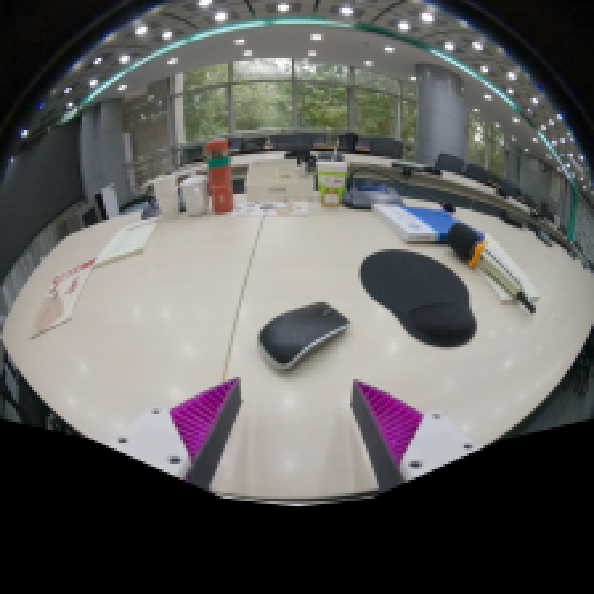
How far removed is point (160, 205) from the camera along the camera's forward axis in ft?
1.913

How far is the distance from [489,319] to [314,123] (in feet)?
17.860

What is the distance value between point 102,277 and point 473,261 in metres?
0.834

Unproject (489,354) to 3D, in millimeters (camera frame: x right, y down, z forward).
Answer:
(274, 82, 235)

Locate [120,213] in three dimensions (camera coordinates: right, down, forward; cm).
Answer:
(-383.5, -179.5, 366.2)

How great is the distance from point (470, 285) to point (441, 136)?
4.120 metres

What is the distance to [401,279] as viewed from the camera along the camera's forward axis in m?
0.359

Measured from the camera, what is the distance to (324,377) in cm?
23.4

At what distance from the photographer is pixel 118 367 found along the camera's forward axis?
0.226 meters

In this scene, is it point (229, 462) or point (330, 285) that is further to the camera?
point (330, 285)

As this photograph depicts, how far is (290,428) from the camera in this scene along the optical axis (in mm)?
191

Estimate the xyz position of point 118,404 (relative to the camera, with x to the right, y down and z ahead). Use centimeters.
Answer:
(-21.2, 12.8, 18.5)

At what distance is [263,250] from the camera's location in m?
0.444

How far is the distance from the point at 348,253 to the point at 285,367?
0.279 meters

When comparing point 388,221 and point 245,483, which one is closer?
point 245,483

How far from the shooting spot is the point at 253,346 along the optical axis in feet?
0.877

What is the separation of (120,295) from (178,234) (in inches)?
9.71

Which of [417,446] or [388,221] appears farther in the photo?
[388,221]

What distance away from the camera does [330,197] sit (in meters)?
0.589

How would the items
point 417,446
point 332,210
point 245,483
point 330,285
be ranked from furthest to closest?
point 332,210
point 330,285
point 245,483
point 417,446

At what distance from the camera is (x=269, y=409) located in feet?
0.675

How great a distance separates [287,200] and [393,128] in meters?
5.510

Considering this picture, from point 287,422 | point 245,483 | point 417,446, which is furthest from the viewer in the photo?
point 287,422
